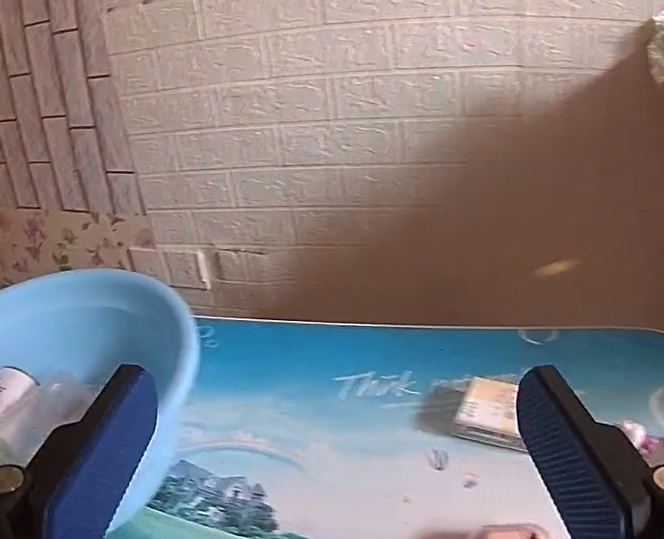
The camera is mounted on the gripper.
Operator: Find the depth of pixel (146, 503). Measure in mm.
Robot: I'd say 321 mm.
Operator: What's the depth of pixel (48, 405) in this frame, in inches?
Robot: Approximately 13.5 in.
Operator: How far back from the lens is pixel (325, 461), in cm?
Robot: 35.1 cm from the camera.
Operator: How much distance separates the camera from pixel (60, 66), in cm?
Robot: 85.5 cm or so.
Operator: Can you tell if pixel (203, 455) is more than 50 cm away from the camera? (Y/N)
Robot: N.
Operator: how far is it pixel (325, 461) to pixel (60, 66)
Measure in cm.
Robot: It's about 88.0 cm.
